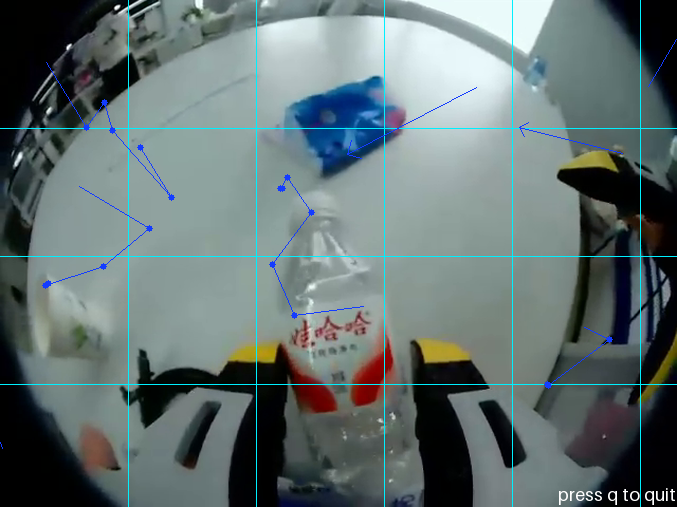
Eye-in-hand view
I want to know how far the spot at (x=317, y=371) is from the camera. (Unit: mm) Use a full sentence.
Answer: The spot at (x=317, y=371) has a depth from the camera of 79 mm.
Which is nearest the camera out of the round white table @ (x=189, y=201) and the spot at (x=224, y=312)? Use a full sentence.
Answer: The nearer to the camera, of the round white table @ (x=189, y=201) and the spot at (x=224, y=312), is the spot at (x=224, y=312).
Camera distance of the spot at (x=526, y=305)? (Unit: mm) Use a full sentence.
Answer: The spot at (x=526, y=305) has a depth from the camera of 153 mm.
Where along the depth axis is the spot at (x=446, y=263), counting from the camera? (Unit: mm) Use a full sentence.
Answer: Measured from the camera, the spot at (x=446, y=263) is 162 mm away.
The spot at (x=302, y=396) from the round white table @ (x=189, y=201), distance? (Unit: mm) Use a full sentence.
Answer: Measured point to point, the spot at (x=302, y=396) and the round white table @ (x=189, y=201) are 182 mm apart.
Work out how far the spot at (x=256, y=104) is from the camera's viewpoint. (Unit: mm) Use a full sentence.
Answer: From the viewpoint of this photo, the spot at (x=256, y=104) is 228 mm away.
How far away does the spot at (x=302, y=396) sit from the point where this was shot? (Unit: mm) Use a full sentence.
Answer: The distance between the lens and the spot at (x=302, y=396) is 78 mm.
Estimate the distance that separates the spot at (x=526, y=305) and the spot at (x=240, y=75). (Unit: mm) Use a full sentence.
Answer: The Euclidean distance from the spot at (x=526, y=305) to the spot at (x=240, y=75) measures 511 mm.
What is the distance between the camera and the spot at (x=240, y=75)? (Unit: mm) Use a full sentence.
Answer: The spot at (x=240, y=75) sits 270 mm from the camera.
